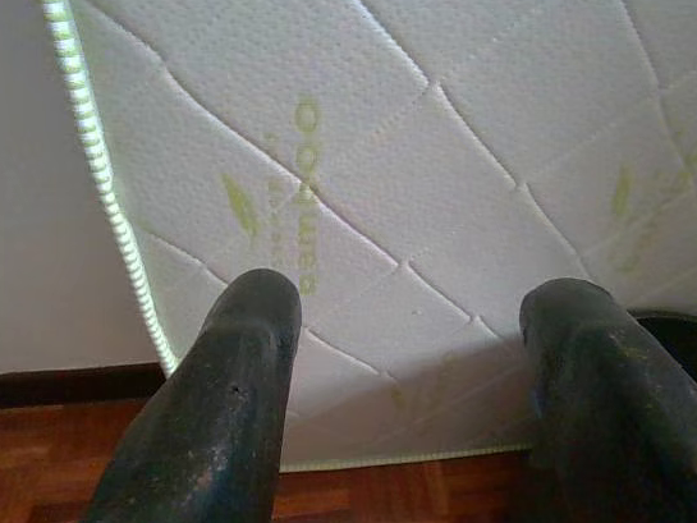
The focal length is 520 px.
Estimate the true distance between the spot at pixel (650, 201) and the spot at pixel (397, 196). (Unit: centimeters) approx. 20.1 centimeters
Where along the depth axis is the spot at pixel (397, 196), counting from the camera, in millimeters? approx. 352 millimeters
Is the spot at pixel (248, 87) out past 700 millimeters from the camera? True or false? false
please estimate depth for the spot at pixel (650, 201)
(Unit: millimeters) approx. 388 millimeters
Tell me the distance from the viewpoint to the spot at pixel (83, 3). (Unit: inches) approx. 9.8 inches
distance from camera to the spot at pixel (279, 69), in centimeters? approx. 28.2 centimeters
